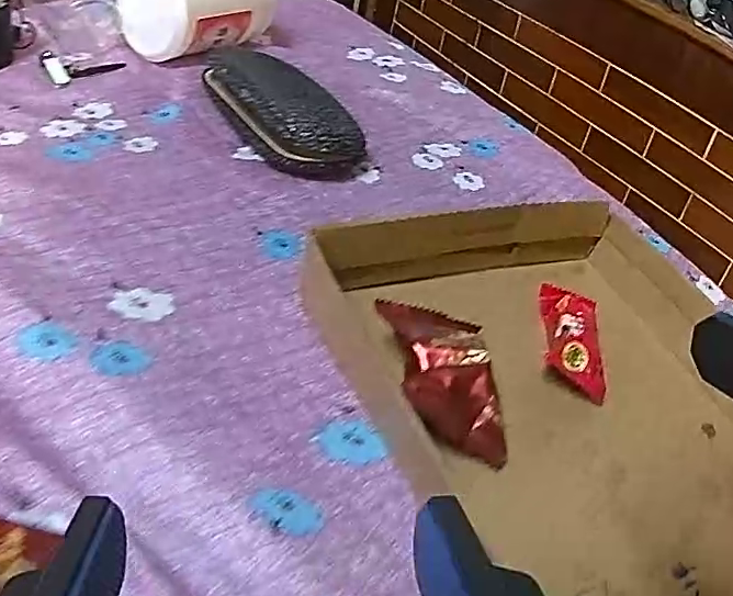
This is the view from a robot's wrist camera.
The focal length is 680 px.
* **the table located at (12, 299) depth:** 266mm
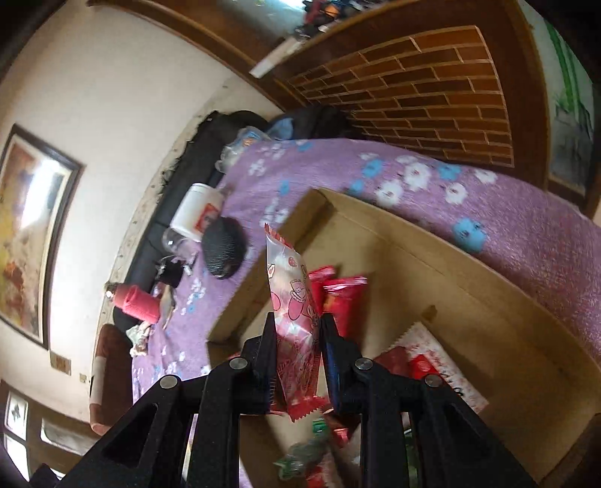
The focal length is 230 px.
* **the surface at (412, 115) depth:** 647mm
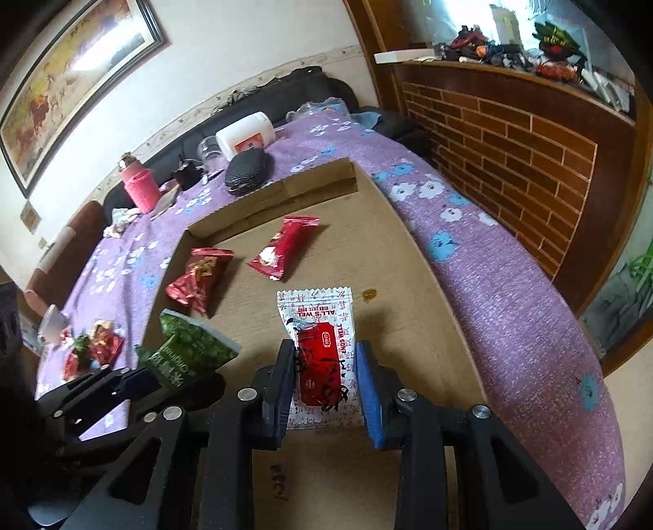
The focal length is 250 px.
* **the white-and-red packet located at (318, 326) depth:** 124mm
